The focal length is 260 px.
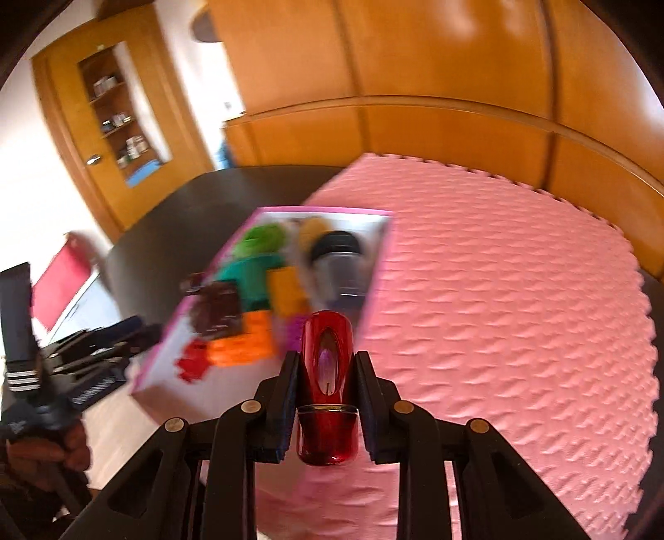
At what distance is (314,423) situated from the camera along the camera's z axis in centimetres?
9.5

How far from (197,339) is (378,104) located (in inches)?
20.33

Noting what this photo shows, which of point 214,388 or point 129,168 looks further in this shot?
point 129,168

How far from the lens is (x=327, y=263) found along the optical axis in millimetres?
222

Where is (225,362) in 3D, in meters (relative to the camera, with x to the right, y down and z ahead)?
(-0.090, 0.064, 0.209)

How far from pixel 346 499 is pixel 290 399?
118 mm

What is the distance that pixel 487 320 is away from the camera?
0.670 feet

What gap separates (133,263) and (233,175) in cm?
42.2

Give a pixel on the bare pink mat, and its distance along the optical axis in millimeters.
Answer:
(518, 290), 214 millimeters

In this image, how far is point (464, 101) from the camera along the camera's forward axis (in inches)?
12.05

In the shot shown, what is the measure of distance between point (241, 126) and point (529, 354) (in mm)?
875

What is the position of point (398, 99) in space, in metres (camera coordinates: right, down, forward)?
(0.137, -0.366, 0.378)

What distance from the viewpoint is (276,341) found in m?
0.216

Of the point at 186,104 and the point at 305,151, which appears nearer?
the point at 305,151

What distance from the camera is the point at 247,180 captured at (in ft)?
2.144

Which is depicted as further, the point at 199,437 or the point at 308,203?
the point at 308,203

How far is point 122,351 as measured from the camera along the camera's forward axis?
0.474 feet

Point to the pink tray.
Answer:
(375, 273)

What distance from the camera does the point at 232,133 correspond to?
2.317 feet
